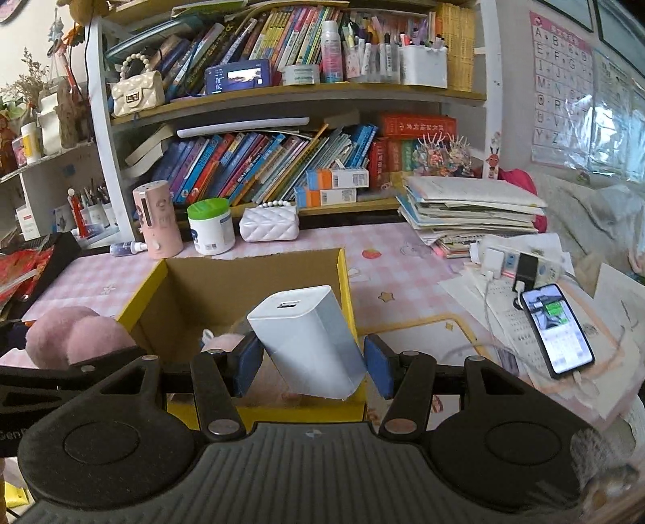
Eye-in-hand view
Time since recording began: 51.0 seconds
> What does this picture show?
A black robotic gripper holds a white block-shaped object over an open yellow box on a cluttered desk, with shelves of books behind it and a lit phone to the right.
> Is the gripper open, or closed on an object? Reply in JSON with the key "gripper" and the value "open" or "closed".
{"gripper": "closed"}
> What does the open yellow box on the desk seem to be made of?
Cardboard
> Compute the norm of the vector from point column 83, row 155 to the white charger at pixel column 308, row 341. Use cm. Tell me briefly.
Somewhere around 112.1cm.
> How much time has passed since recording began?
51.0 seconds have passed since recording began.
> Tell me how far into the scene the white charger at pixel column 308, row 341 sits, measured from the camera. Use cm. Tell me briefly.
Depth: 11.6cm.
